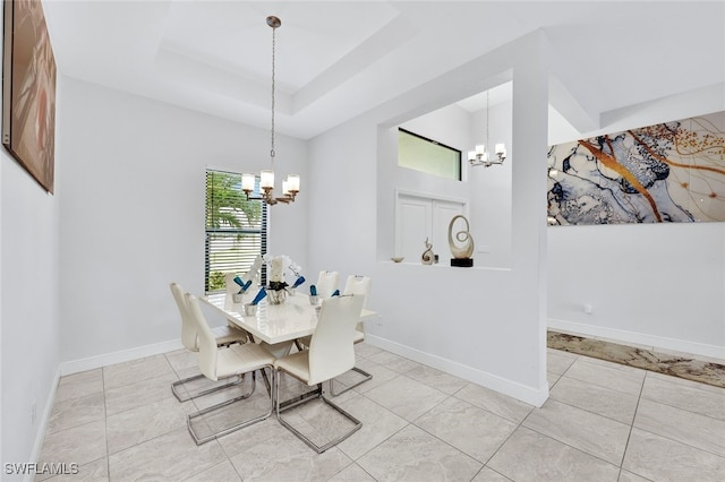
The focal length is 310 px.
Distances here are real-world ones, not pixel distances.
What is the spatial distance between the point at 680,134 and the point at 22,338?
6.15 m

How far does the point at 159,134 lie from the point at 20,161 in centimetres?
258

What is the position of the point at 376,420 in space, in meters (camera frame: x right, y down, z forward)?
(0.10, 1.33, 2.31)

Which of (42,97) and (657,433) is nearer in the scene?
(42,97)

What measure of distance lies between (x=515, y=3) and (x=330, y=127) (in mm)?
2787

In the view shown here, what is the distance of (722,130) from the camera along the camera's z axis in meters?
3.46

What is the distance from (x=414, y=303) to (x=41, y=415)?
311cm

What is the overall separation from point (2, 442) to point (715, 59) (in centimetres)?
579

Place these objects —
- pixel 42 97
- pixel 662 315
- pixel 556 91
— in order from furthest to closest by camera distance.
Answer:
pixel 662 315
pixel 556 91
pixel 42 97

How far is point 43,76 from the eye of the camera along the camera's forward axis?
6.09 ft

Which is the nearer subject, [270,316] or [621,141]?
[270,316]

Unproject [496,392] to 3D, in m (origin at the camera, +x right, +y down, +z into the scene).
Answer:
(1.18, 1.33, 2.76)

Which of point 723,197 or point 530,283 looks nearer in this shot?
point 530,283

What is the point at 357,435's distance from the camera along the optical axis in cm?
214

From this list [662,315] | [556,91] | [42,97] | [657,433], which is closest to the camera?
[42,97]

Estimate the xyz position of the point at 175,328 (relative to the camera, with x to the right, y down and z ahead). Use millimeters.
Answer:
(-2272, 1064, 3793)

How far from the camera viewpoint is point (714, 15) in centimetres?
243

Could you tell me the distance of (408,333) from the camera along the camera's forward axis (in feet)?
11.7

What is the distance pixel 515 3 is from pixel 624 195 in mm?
3137

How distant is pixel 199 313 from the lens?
205cm

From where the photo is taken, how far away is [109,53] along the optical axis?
2.81 metres

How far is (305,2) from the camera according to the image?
2646mm

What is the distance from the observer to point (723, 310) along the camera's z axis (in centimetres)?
347
